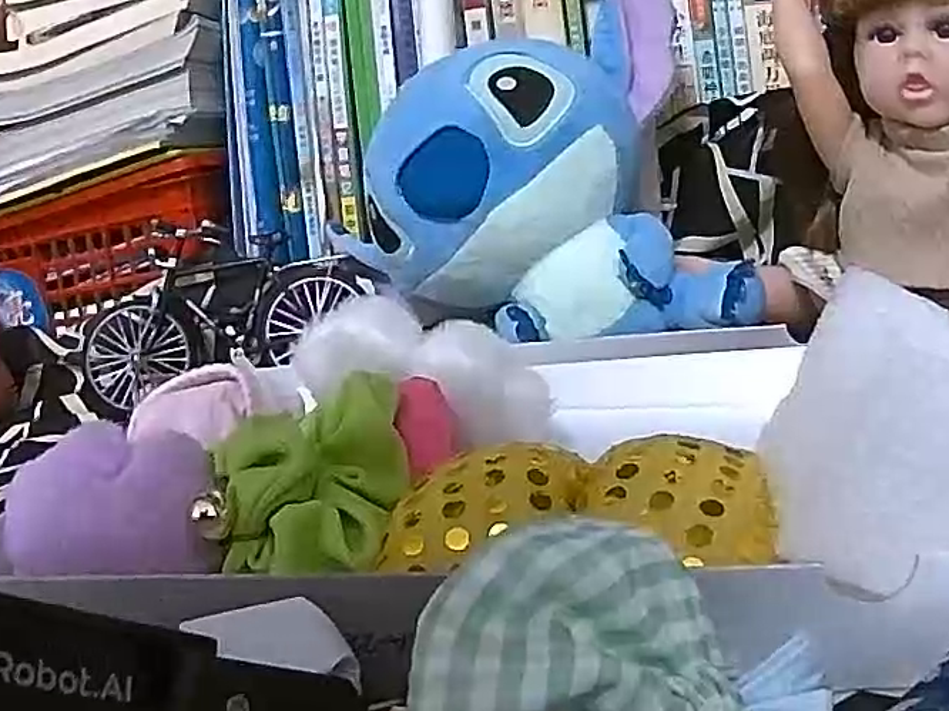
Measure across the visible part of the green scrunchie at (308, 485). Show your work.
True size ≈ 5.8 cm
Opposite edges: (221, 486), (408, 467)
Size in pixels = √((408 - 221)² + (486 - 467)²) = 188 px
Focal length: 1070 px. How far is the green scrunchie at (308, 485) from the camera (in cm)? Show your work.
Distance = focal length · true size / size in pixels = 1070 · 5.8 / 188 = 33.0 cm
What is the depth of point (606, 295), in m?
0.49
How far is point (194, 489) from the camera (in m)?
0.30
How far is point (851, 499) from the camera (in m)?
0.25
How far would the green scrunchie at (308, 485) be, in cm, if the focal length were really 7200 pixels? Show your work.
Distance = focal length · true size / size in pixels = 7200 · 5.8 / 188 = 222.1 cm
